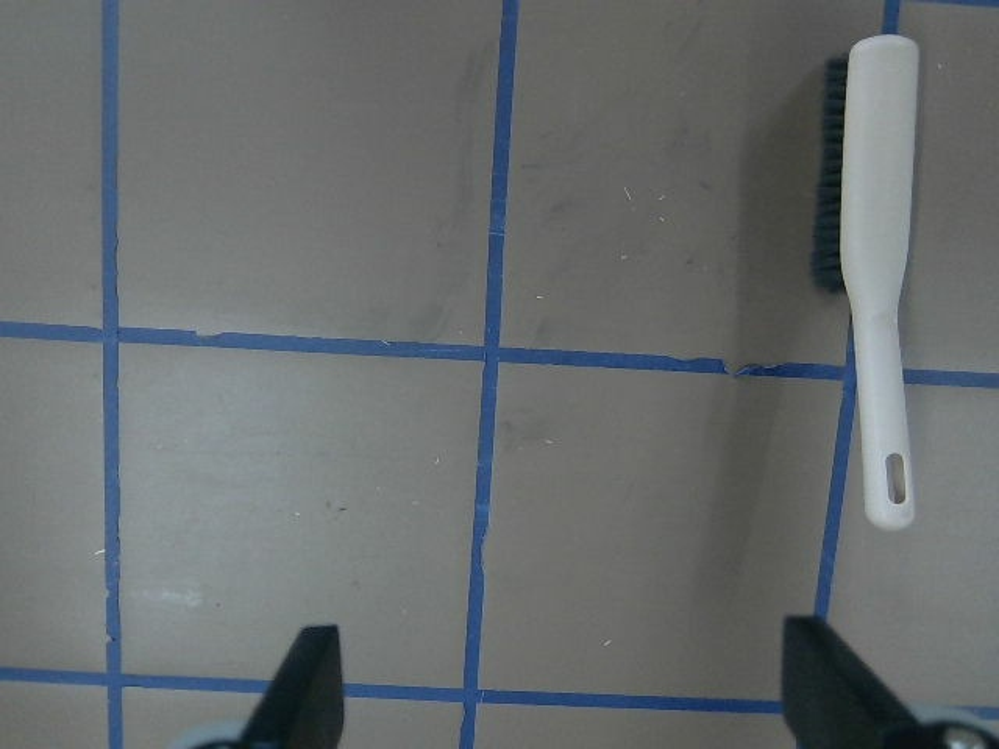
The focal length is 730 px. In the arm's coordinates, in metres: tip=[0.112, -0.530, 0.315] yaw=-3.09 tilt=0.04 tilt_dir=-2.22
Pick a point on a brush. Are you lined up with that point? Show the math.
Brush: pixel (868, 116)
Going straight down, the gripper lands at: (512, 431)
Offset right in the picture: about 0.200 m
Offset up in the picture: about 0.182 m
Picture right, in the arm's axes = (cos(yaw), sin(yaw)) = (cos(-3.09), sin(-3.09)) = (-0.999, -0.052)
Picture up, in the arm's axes = (-sin(yaw), cos(yaw)) = (0.052, -0.999)
Move = offset right * picture right + offset up * picture up = 0.200 * (-0.999, -0.052) + 0.182 * (0.052, -0.999) = (-0.190, -0.192) m
Target = tip + move = (0.112, -0.530) + (-0.190, -0.192) = (-0.078, -0.722) m
Distance to move = sqrt((-0.190)^2 + (-0.192)^2) = 0.270 m
Lined up (within 0.02 m)? 0.270 >= 0.02, so no
